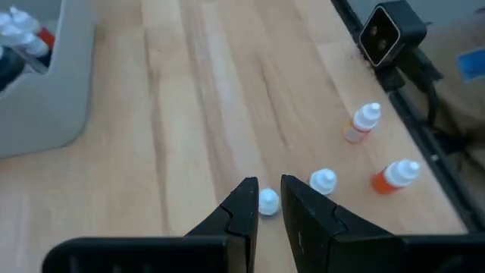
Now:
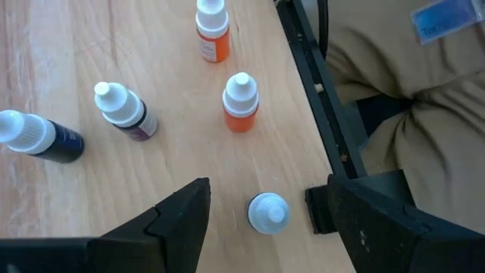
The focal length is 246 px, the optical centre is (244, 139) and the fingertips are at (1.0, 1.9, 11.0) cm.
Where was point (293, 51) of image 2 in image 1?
[409, 130]
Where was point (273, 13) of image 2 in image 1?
[387, 104]
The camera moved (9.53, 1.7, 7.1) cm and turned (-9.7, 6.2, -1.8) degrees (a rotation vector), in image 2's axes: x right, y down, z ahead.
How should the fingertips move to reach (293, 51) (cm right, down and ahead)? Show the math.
Match in image 1: (409, 130)
Lens distortion: small
Corrected for the turn = (409, 130) rotated by (9.7, -6.2, 1.8) degrees = (376, 94)
Parallax in x = 376 - 293 = 83 px
Pixels from centre = 376 - 244 = 132 px
Depth = (focal length × move right - pixels from centre × move ahead) / parallax = (246 × 9.53 - 132 × 7.1) / 83 = (2344.38 - 937.2) / 83 = 1407.18 / 83 = 17.0 cm
Right of the camera = (x - centre x) × depth / focal length = (293 - 244) × 17.0 / 246 = 3.4 cm
Down from the camera = (y - centre y) × depth / focal length = (51 - 139) × 17.0 / 246 = -6.1 cm
From the fingertips = (right, down, depth) - fingertips = (3.4, -6.1, 17.0) - (1.0, 1.9, 11.0) = (2.4, -8.0, 6.0) cm
Between the fingers? no
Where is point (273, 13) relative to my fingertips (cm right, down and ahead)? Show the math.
Match in image 1: (387, 104)
Lens distortion: small
Corrected for the turn = (387, 104) rotated by (9.7, -6.2, 1.8) degrees = (359, 67)
Parallax in x = 359 - 273 = 86 px
Pixels from centre = 359 - 244 = 115 px
Depth = (focal length × move right - pixels from centre × move ahead) / parallax = (246 × 9.53 - 115 × 7.1) / 86 = (2344.38 - 816.5) / 86 = 1527.88 / 86 = 17.8 cm
Right of the camera = (x - centre x) × depth / focal length = (273 - 244) × 17.8 / 246 = 2.1 cm
Down from the camera = (y - centre y) × depth / focal length = (13 - 139) × 17.8 / 246 = -9.1 cm
From the fingertips = (right, down, depth) - fingertips = (2.1, -9.1, 17.8) - (1.0, 1.9, 11.0) = (1.1, -11.0, 6.8) cm
Between the fingers? no
